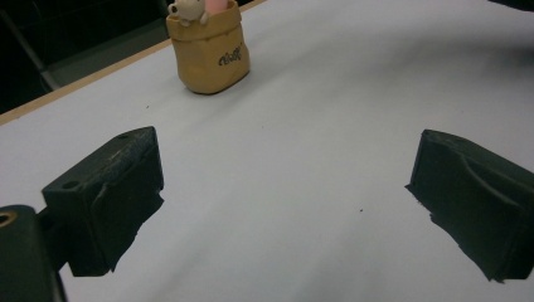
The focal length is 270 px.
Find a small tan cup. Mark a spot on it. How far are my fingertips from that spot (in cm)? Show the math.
Where the fingertips would meet: at (291, 155), depth ≈ 11.2 cm
Small tan cup: at (210, 47), depth ≈ 27.3 cm
Forward = object depth − fingertip depth = 27.3 − 11.2 = 16.1 cm
Right of the fingertips ≈ -6.6 cm
Down from the fingertips ≈ -10.6 cm
Straight-line distance = √(forward² + right² + down²) = √(16.1² + (-6.6)² + (-10.6)²) = 20.4 cm
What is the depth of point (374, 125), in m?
0.23
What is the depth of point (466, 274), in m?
0.13
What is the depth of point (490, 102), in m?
0.23
